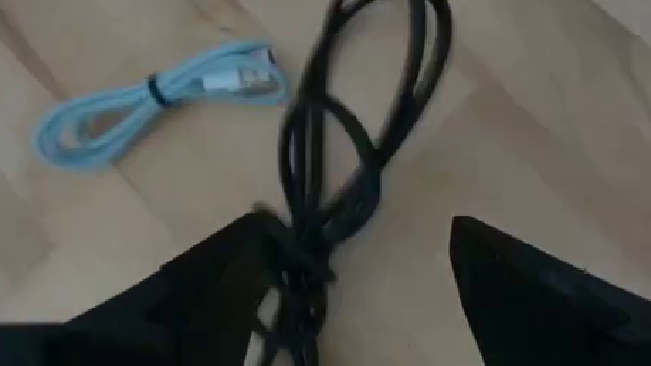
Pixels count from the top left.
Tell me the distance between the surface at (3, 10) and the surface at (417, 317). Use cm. 24.4 centimeters
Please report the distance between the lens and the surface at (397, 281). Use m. 0.181 meters
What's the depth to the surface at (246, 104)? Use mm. 195 millimeters
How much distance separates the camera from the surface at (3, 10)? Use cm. 22.3 centimeters
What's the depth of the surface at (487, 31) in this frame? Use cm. 17.5 centimeters
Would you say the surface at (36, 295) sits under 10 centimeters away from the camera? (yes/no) no
